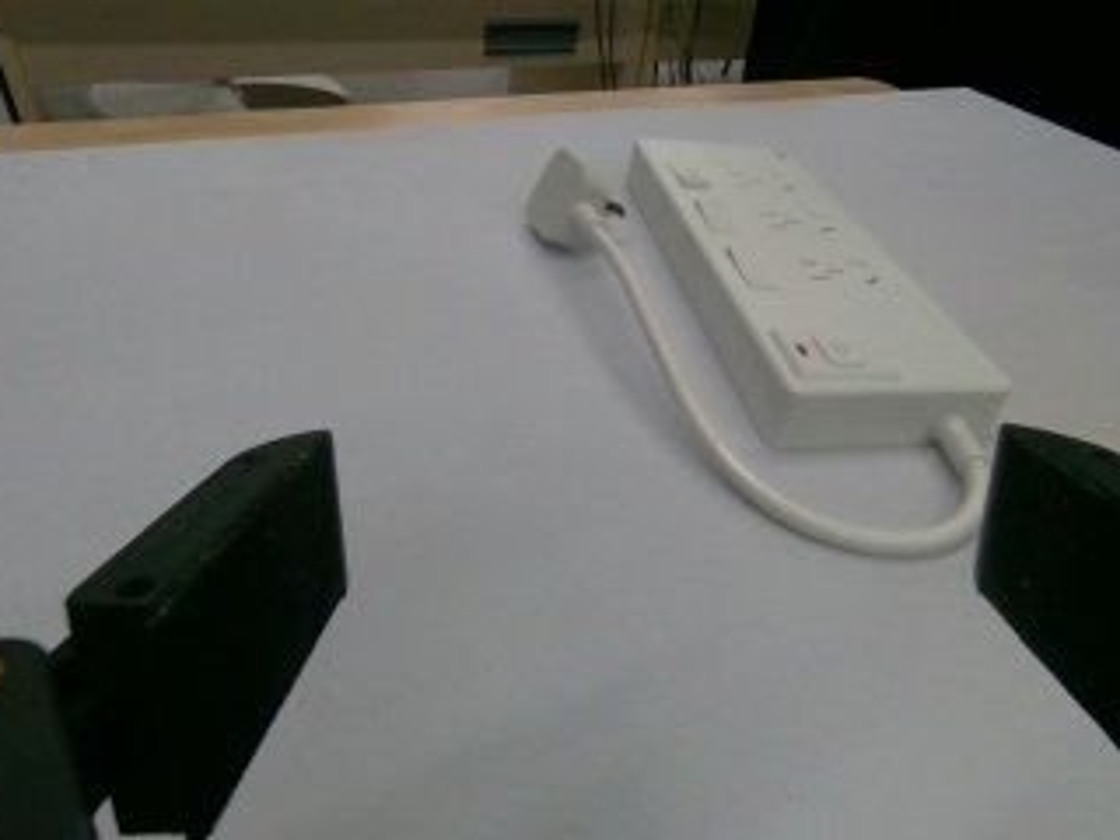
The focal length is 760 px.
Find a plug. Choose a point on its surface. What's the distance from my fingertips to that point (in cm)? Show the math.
Where the fingertips would meet: pixel (643, 470), depth ≈ 11.4 cm
Plug: pixel (568, 183), depth ≈ 32.8 cm
Ahead = object depth - fingertip depth = 32.8 - 11.4 = 21.4 cm
Right of the fingertips ≈ -1.4 cm
Down from the fingertips ≈ -11.0 cm
Total distance = sqrt(ahead^2 + right^2 + down^2) = sqrt(21.4^2 + (-1.4)^2 + (-11.0)^2) = 24.1 cm
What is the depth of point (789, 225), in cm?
33.7
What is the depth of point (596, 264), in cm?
33.8
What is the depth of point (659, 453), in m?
0.246
